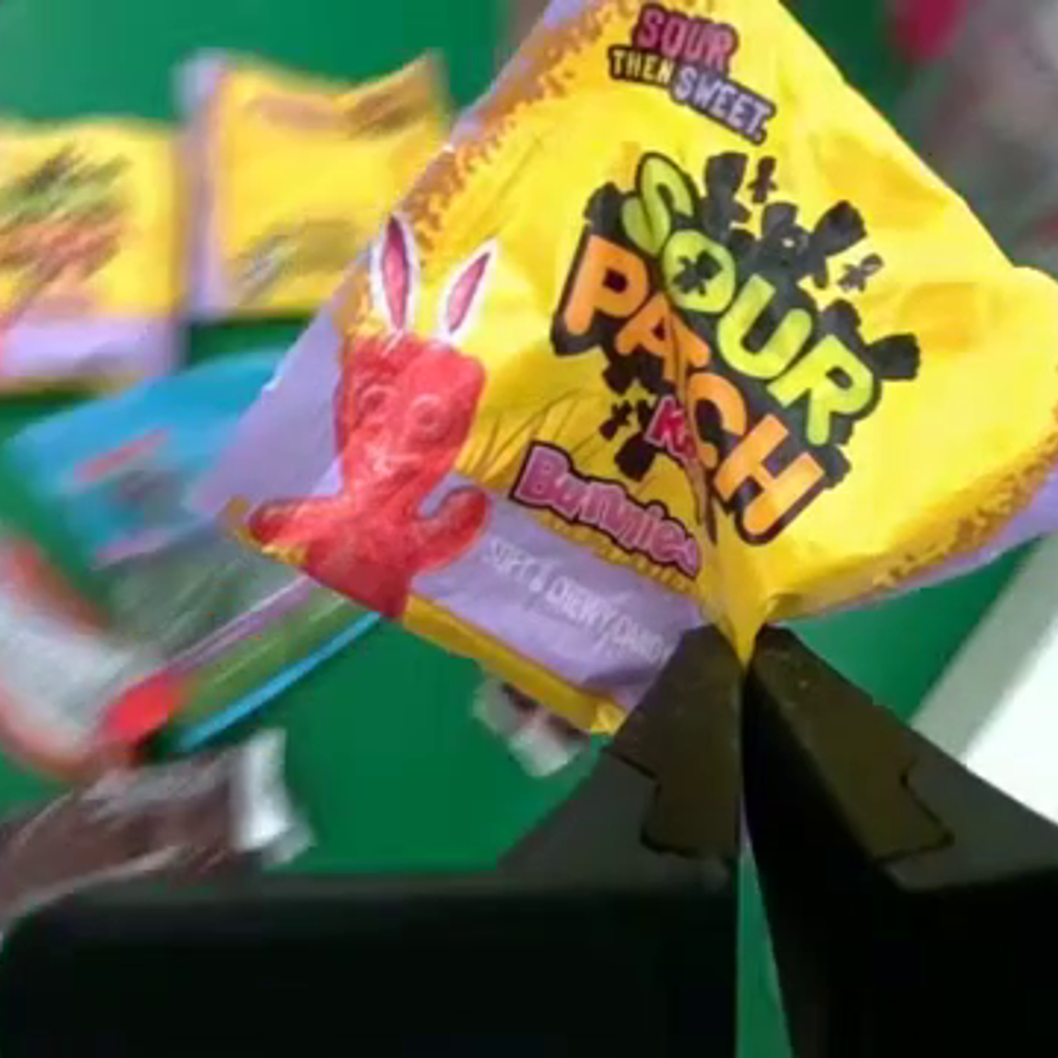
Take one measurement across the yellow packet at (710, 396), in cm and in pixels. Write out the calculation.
Physical size ≈ 7.1 cm
Edges: (466, 653), (928, 168)
Apparent size = √((928 − 466)² + (653 − 168)²) = 670 px
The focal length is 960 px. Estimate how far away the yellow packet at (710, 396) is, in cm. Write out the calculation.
Distance from the camera = focal length × physical size / apparent size = 960 × 7.1 / 670 = 10.2 cm
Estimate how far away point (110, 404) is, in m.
0.24
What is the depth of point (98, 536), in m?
0.24
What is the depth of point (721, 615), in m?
0.10
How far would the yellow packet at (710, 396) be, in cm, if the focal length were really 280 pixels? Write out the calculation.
Distance from the camera = focal length × physical size / apparent size = 280 × 7.1 / 670 = 3.0 cm
